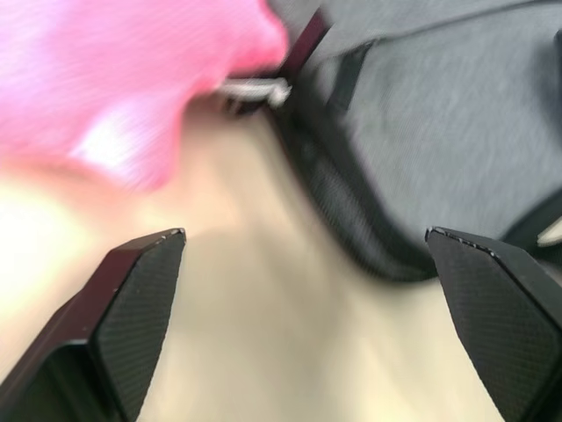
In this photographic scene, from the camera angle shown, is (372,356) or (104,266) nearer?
(104,266)

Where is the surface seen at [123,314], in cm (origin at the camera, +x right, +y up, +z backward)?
(-2.9, -1.9, -6.3)

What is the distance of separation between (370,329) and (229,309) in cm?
5.3

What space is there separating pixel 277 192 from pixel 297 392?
0.069 metres

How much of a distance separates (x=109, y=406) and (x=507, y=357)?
0.076 m

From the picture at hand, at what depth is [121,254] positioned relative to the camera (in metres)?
0.074

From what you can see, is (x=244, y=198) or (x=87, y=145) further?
(x=244, y=198)

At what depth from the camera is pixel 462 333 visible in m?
0.083

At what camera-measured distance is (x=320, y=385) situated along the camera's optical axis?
0.111 metres

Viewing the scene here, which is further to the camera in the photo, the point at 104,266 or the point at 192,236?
the point at 192,236

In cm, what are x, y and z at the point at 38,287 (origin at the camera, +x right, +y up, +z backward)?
(-6.5, -2.0, -9.1)

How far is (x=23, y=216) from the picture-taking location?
0.093 meters

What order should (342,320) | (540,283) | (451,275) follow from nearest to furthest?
(540,283), (451,275), (342,320)

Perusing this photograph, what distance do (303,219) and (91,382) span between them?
3.53 inches

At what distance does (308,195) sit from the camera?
13.9 centimetres

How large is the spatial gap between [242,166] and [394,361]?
89mm

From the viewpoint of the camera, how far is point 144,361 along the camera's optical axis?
0.072 m

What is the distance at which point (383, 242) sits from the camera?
138 mm

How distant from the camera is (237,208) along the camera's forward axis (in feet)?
0.403

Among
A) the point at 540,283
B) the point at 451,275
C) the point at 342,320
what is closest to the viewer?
the point at 540,283

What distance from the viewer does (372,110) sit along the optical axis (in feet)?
0.510

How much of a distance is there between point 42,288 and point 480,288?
0.357ft

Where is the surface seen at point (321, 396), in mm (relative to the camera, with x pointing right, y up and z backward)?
(13, -59, -109)
